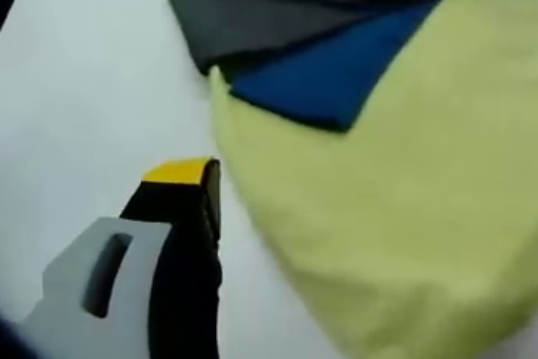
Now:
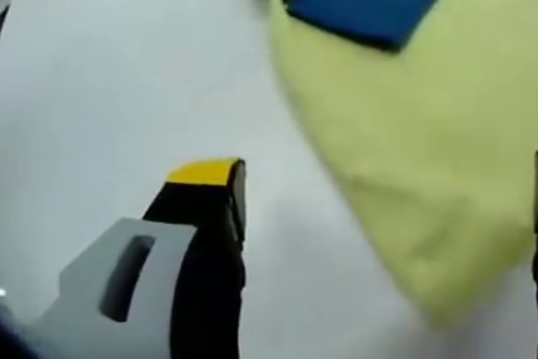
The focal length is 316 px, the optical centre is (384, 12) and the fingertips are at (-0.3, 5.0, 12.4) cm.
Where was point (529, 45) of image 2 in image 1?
[493, 101]
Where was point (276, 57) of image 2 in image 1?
[219, 143]
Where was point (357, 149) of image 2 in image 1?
[309, 242]
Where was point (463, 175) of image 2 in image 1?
[423, 262]
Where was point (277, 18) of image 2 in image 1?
[218, 103]
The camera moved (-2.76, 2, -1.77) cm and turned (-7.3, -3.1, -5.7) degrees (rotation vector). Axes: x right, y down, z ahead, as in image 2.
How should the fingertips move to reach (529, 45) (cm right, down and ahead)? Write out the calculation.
Match in image 1: (493, 101)
Lens distortion: too large to triangulate
Depth by eye ~ 21.8 cm
Right of the camera ~ 10.9 cm
Down from the camera ~ 2.4 cm
Offset = (right, down, depth) - fingertips = (10.9, 2.4, 21.8) - (-0.3, 5.0, 12.4) = (11.2, -2.6, 9.4) cm
Between the fingers? no
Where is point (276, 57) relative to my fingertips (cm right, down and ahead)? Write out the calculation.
Match in image 1: (219, 143)
Lens distortion: too large to triangulate
Depth by eye ~ 19.4 cm
Right of the camera ~ -7.0 cm
Down from the camera ~ 2.8 cm
Offset = (right, down, depth) - fingertips = (-7.0, 2.8, 19.4) - (-0.3, 5.0, 12.4) = (-6.7, -2.2, 7.0) cm
Between the fingers? no
